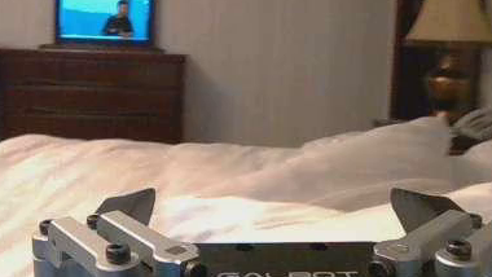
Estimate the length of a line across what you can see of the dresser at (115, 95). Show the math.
Actual size ≈ 108.8 cm
Endpoints: (0, 92), (181, 97)
Size in pixels = √((181 - 0)² + (97 - 92)²) = 181 px
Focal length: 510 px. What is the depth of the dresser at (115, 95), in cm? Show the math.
Distance = focal length × actual size / size in pixels = 510 × 108.8 / 181 = 306.6 cm
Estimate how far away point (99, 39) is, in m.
3.552
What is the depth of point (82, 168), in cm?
134.9
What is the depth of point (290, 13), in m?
3.728
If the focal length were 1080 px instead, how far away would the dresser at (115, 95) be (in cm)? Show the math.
Distance = focal length × actual size / size in pixels = 1080 × 108.8 / 181 = 649.2 cm
